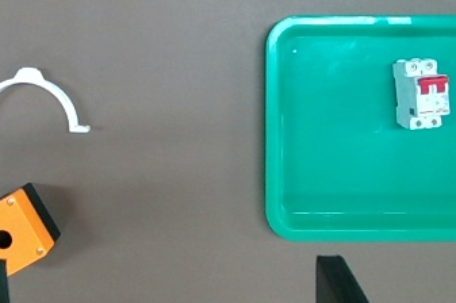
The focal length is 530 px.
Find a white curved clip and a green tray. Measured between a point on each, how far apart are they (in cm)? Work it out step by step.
White curved clip: at (29, 75), depth ≈ 62.4 cm
Green tray: at (351, 176), depth ≈ 63.3 cm
Difference across the image ≈ 40.6 cm
Depth difference = 63.3 − 62.4 = 0.9 cm
Straight-line distance = √(difference across the image² + depth difference²) = √(40.6² + 0.9²) = 40.6 cm
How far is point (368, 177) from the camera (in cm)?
63.3
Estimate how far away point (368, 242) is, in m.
0.64
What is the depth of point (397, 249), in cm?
63.6
